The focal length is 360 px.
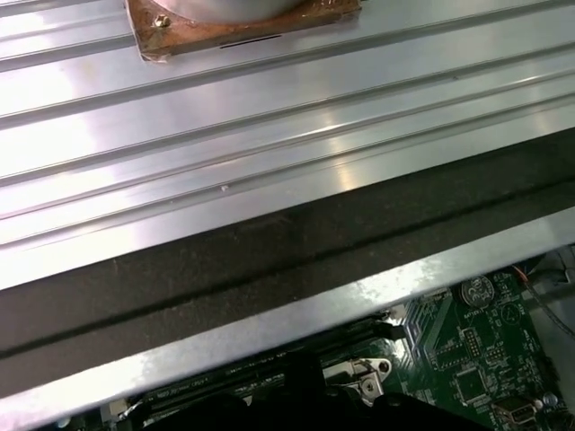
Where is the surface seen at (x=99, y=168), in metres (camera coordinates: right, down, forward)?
(-0.121, -0.033, 0.227)

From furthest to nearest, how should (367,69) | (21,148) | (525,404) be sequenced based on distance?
1. (367,69)
2. (21,148)
3. (525,404)

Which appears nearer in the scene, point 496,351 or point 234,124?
point 496,351

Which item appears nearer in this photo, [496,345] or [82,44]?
[496,345]

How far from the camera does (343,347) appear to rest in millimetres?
193

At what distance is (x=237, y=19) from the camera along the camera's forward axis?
237 millimetres

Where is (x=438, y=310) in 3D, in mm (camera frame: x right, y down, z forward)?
(88, 52, 205)

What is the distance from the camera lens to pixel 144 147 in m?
0.23

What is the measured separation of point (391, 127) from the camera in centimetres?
25.2

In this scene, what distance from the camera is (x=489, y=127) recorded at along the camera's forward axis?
26.0 centimetres

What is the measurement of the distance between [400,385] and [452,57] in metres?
0.24

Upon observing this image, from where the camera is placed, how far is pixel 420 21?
269mm

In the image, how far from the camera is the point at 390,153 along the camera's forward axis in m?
0.25

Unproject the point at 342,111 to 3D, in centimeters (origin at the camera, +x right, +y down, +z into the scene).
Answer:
(3.9, -7.6, 25.1)

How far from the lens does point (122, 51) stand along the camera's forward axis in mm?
242

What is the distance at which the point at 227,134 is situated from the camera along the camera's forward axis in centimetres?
23.9

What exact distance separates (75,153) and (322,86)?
0.565ft

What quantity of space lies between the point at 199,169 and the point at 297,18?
0.13m

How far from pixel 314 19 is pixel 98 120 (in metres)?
0.17

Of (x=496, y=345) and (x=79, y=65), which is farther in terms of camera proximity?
(x=79, y=65)

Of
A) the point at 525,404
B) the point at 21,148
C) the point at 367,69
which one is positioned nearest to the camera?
the point at 525,404

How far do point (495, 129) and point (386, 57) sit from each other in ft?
0.32

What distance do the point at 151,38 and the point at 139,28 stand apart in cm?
1.1
